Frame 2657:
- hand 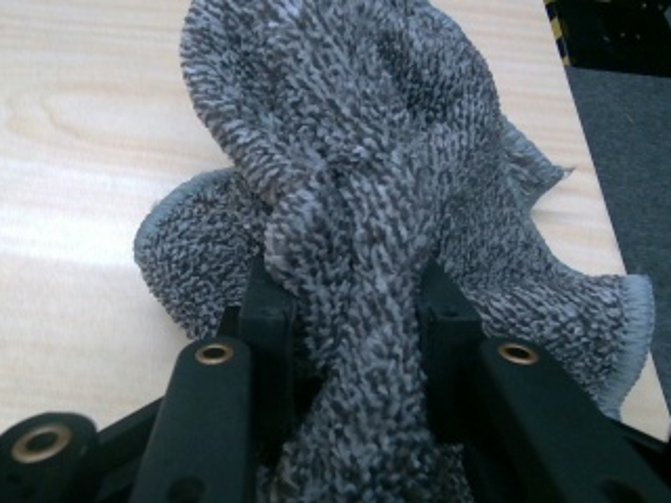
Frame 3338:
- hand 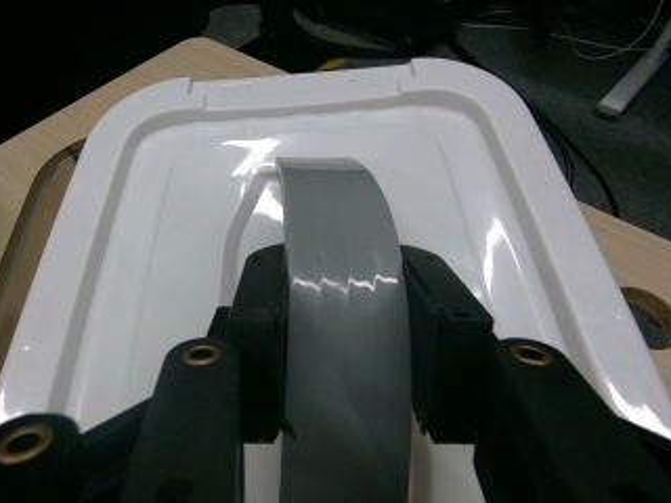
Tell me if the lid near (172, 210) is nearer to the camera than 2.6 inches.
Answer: no
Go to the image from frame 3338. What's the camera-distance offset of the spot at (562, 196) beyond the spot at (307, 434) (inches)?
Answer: roughly 2.7 inches
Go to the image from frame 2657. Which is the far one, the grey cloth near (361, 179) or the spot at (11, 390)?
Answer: the spot at (11, 390)
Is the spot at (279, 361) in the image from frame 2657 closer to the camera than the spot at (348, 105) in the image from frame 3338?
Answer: yes
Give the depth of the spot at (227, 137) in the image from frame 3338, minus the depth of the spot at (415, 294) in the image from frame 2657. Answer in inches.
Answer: 3.6 inches
